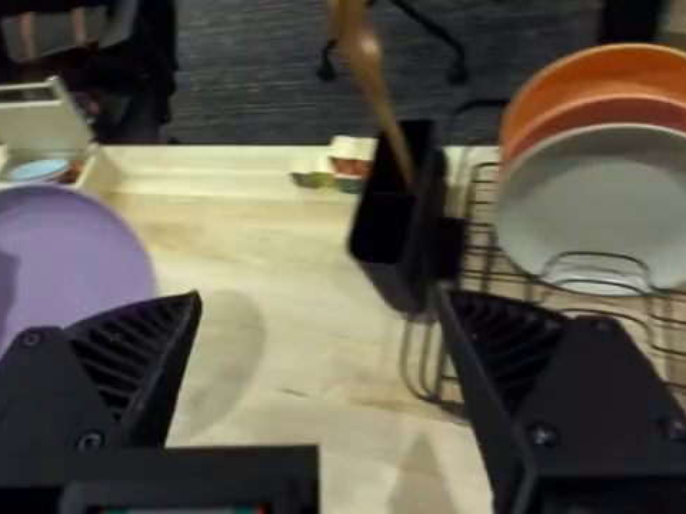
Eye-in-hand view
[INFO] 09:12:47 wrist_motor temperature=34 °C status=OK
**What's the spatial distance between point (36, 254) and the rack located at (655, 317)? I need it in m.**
around 0.521 m

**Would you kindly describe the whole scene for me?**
The view looks down past two black gripper fingers onto a pale, wood-like tabletop. A purple dish sits on the left, while a wire rack on the right holds orange and whitish dishes beside a black holder with a wooden utensil in it. A dark floor is visible in the background.

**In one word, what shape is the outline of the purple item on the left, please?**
Round

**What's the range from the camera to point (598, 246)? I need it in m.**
around 0.468 m

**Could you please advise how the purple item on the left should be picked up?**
Grip it gently by its rim and keep it level as you lift.

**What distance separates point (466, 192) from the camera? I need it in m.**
around 0.583 m

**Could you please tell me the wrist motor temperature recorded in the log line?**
34 °C

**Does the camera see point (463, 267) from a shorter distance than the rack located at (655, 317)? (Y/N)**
N

